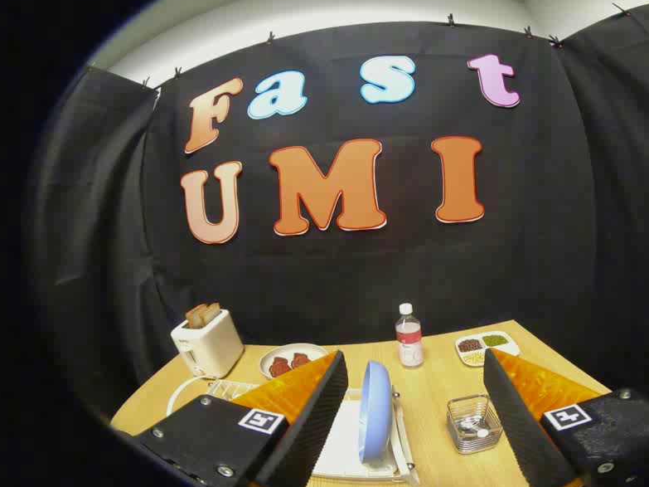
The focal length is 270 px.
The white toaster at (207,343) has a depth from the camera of 59 centimeters.
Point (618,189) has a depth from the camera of 45 centimeters.
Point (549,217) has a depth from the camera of 64 centimeters.
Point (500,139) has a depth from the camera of 67 centimeters.
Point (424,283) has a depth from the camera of 77 centimeters.
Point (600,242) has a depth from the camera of 55 centimeters.
